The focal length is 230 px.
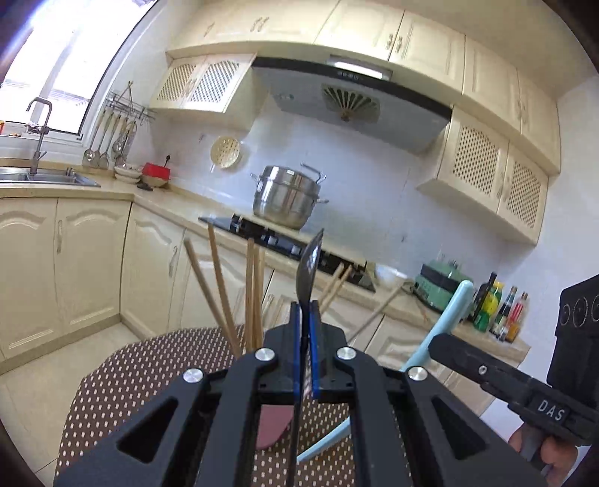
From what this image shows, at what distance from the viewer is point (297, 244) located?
910mm

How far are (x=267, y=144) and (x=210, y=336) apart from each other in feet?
4.136

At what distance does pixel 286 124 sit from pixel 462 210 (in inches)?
46.53

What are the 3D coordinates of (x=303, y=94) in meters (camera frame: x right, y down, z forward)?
(0.013, -0.812, 1.002)

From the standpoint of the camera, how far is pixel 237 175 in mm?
1392

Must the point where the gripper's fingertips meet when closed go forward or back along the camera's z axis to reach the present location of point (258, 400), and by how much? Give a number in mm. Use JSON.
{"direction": "back", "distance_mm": 66}

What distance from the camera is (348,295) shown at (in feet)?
2.423

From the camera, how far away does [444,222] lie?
1.158m

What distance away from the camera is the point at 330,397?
0.066 meters

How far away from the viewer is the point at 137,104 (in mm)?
1044

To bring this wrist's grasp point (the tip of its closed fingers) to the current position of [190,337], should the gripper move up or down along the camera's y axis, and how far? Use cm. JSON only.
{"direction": "down", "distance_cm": 11.8}

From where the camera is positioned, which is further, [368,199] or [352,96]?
[368,199]

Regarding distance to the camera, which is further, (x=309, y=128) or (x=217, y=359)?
(x=309, y=128)

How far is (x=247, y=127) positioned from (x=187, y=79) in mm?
574

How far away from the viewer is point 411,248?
1218 mm

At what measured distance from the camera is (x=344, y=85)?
0.771 metres

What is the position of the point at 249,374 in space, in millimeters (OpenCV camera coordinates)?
(-18, 42, 69)

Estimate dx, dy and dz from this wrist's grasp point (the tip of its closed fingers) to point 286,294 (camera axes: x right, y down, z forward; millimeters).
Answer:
(-52, 116, 656)

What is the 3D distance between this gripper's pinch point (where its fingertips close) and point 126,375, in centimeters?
27.7

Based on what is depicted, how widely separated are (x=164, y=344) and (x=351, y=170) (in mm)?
1230

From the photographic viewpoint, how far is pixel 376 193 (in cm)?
122.7

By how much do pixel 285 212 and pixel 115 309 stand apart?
44.55 inches

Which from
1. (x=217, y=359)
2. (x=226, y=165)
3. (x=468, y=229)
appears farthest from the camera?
(x=226, y=165)

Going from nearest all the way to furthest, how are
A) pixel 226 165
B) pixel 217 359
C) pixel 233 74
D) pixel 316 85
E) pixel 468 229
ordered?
pixel 217 359 → pixel 316 85 → pixel 233 74 → pixel 468 229 → pixel 226 165

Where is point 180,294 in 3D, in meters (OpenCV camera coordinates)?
(-0.525, 0.189, 0.890)

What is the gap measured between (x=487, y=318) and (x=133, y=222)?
1.756m
